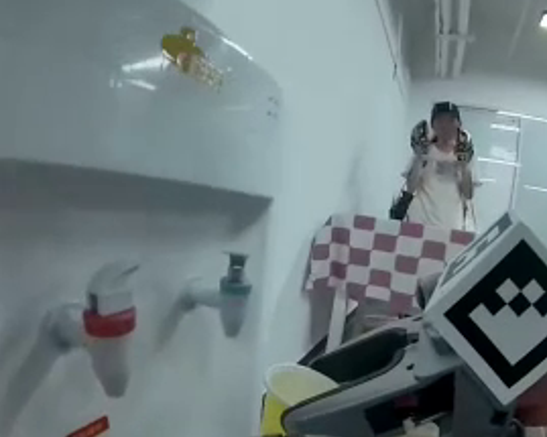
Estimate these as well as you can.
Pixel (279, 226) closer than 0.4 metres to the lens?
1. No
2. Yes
1
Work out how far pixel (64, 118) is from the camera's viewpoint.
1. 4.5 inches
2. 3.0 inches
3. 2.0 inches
1
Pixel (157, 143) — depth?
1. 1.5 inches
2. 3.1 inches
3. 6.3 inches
3
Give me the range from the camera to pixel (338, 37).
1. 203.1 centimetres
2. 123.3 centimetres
2
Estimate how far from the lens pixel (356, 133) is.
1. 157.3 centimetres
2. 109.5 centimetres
1
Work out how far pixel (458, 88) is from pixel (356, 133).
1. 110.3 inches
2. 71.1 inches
1
